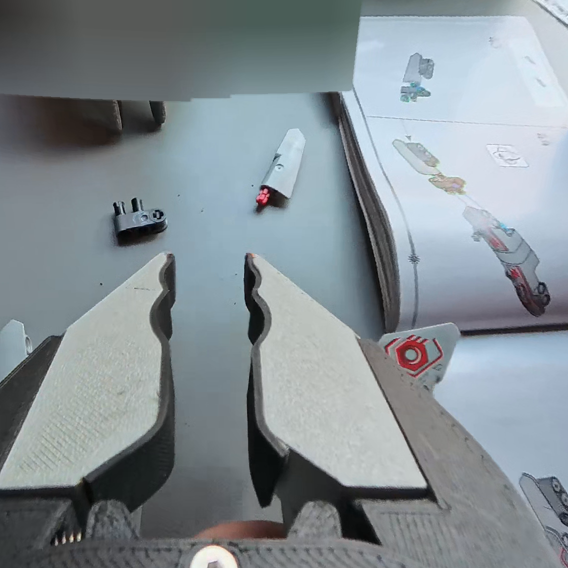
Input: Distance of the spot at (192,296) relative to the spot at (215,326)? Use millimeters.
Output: Around 16 mm, point to point.
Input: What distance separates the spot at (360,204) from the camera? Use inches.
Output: Somewhere near 8.0 in.
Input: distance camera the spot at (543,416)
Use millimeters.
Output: It's about 168 mm away.
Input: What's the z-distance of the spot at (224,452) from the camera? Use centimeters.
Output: Roughly 14.5 cm from the viewpoint.
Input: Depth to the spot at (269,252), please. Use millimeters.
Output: Estimated at 182 mm.
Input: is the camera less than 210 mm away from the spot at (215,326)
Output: Yes
